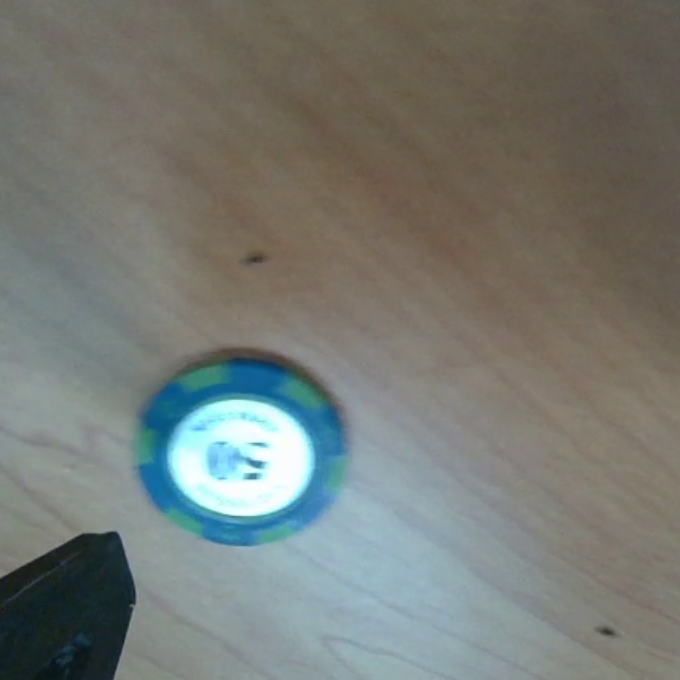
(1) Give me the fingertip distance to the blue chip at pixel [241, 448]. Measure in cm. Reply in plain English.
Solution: 4.3 centimetres away.
